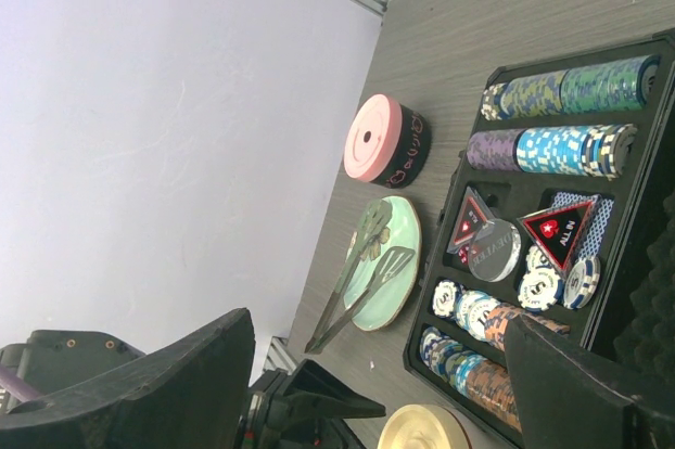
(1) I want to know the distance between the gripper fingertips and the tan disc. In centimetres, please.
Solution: Around 29.7 centimeters, I'd say.
